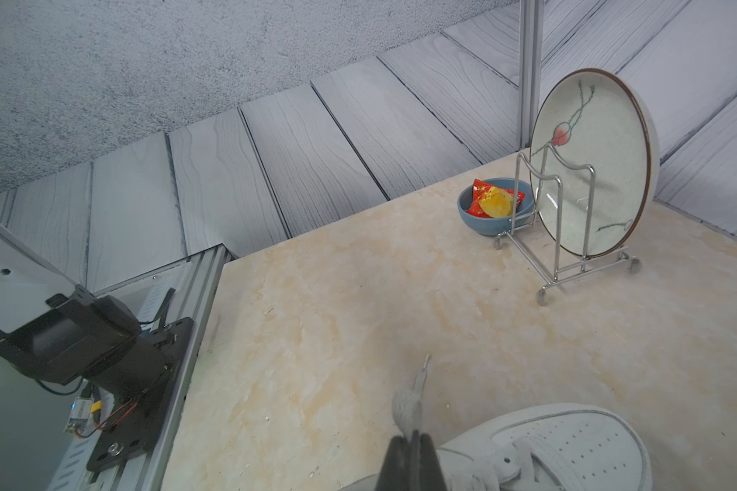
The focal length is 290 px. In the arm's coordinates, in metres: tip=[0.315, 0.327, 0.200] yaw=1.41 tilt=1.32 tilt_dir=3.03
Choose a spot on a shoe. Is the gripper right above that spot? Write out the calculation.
Shoe: pixel (554, 461)
Where the gripper would land: below the picture
Offset right in the picture ~ 0.069 m
Offset up in the picture ~ 0.030 m
Picture right, in the arm's axes = (cos(yaw), sin(yaw)) = (cos(1.41), sin(1.41)) = (0.160, 0.987)
Picture up, in the arm's axes = (-sin(yaw), cos(yaw)) = (-0.987, 0.160)
Move = offset right * picture right + offset up * picture up = 0.069 * (0.160, 0.987) + 0.030 * (-0.987, 0.160) = (-0.019, 0.073) m
New position = tip + move = (0.315, 0.327) + (-0.019, 0.073) = (0.296, 0.400) m
Distance to move = sqrt((-0.019)**2 + 0.073**2) = 0.075 m
Lined up (within 0.02 m)? 0.075 >= 0.02, so no
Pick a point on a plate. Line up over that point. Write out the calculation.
Plate: pixel (595, 122)
Where the gripper would land: below the picture
Offset right in the picture ~ 0.177 m
Offset up in the picture ~ 0.269 m
Picture right, in the arm's axes = (cos(yaw), sin(yaw)) = (cos(1.41), sin(1.41)) = (0.160, 0.987)
Picture up, in the arm's axes = (-sin(yaw), cos(yaw)) = (-0.987, 0.160)
Move = offset right * picture right + offset up * picture up = 0.177 * (0.160, 0.987) + 0.269 * (-0.987, 0.160) = (-0.237, 0.218) m
New position = tip + move = (0.315, 0.327) + (-0.237, 0.218) = (0.078, 0.545) m
Distance to move = sqrt((-0.237)**2 + 0.218**2) = 0.322 m
Lined up before the move (within 0.02 m)? 0.322 >= 0.02, so no
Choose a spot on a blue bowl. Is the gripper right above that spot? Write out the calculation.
Blue bowl: pixel (487, 226)
Where the gripper would land: below the picture
Offset right in the picture ~ 0.082 m
Offset up in the picture ~ 0.326 m
Picture right, in the arm's axes = (cos(yaw), sin(yaw)) = (cos(1.41), sin(1.41)) = (0.160, 0.987)
Picture up, in the arm's axes = (-sin(yaw), cos(yaw)) = (-0.987, 0.160)
Move = offset right * picture right + offset up * picture up = 0.082 * (0.160, 0.987) + 0.326 * (-0.987, 0.160) = (-0.309, 0.133) m
New position = tip + move = (0.315, 0.327) + (-0.309, 0.133) = (0.006, 0.460) m
Distance to move = sqrt((-0.309)**2 + 0.133**2) = 0.336 m
Lined up (within 0.02 m)? 0.336 >= 0.02, so no
